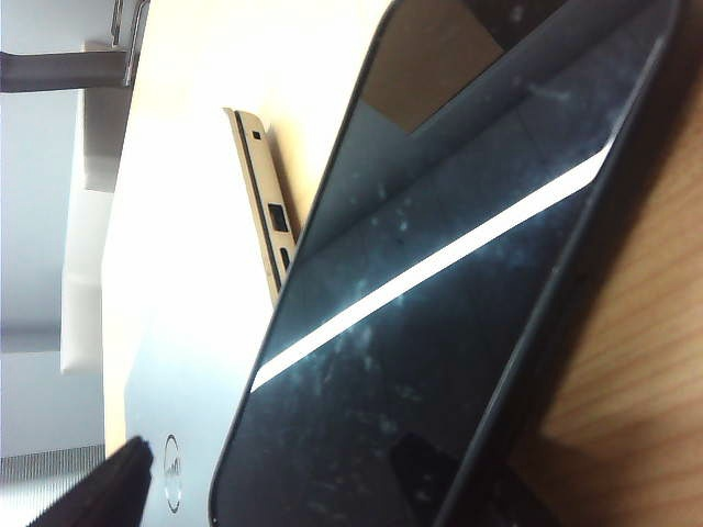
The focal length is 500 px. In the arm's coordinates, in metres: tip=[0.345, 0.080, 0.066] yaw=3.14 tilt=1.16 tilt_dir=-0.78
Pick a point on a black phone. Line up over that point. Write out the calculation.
Black phone: pixel (469, 175)
Spot straight below the gripper: (379, 448)
Offset right in the picture ≈ 0.021 m
Offset up in the picture ≈ 0.055 m
Picture right, in the arm's axes = (cos(yaw), sin(yaw)) = (cos(3.14), sin(3.14)) = (-1.000, 0.002)
Picture up, in the arm's axes = (-sin(yaw), cos(yaw)) = (-0.002, -1.000)
Move = offset right × picture right + offset up × picture up = 0.021 × (-1.000, 0.002) + 0.055 × (-0.002, -1.000) = (-0.021, -0.055) m
New position = tip + move = (0.345, 0.080) + (-0.021, -0.055) = (0.324, 0.025) m
Distance to move = √((-0.021)² + (-0.055)²) = 0.059 m
Already lined up (within 0.02 m)? 0.059 ≥ 0.02, so no
